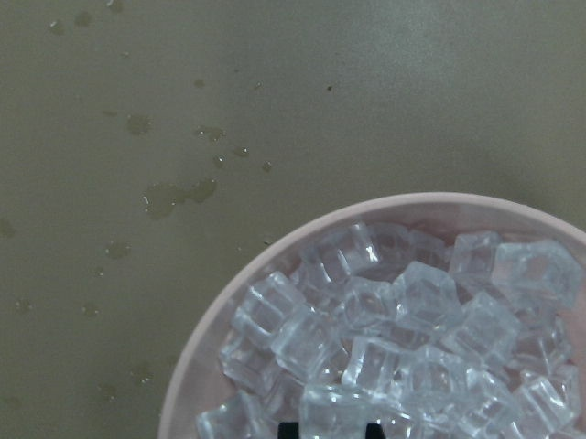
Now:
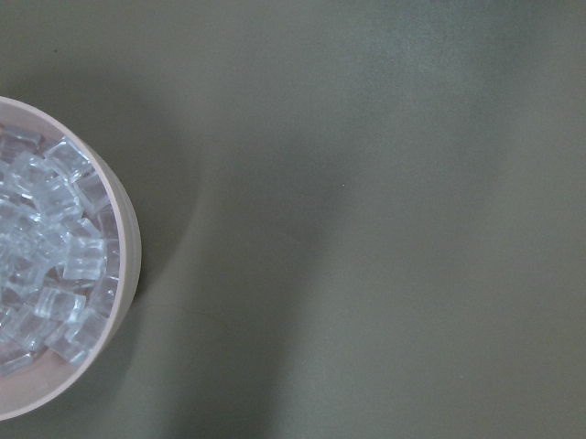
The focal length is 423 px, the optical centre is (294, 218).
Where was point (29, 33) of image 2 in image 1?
[286, 69]
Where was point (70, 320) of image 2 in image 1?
out of view
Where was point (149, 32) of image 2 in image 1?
[467, 48]
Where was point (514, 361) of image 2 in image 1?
out of view
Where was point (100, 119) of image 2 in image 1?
[412, 181]
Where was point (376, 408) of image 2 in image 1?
out of view
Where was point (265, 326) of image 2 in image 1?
out of view
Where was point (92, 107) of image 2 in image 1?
[399, 165]
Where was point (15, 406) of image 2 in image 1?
out of view
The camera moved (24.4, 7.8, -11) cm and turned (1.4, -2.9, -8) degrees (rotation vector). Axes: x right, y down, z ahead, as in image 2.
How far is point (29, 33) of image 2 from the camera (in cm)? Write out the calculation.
Same point in image 1: (286, 69)
Lens distortion: small
Corrected for the turn = (286, 69) rotated by (-1.4, 2.9, 8) degrees = (327, 82)
Disparity in x = 327 − 29 = 298 px
Pixels from centre = 327 − 294 = 33 px
Depth = (focal length × move right − pixels from centre × move ahead) ÷ disparity = (423 × 24.4 − 33 × (-11)) ÷ 298 = (10321.2 − (-363)) ÷ 298 = 10684.2 ÷ 298 = 35.9 cm
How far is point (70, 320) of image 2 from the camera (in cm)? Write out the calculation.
Same point in image 1: out of view, so can't triangulate
Depth ≈ 29.5 cm
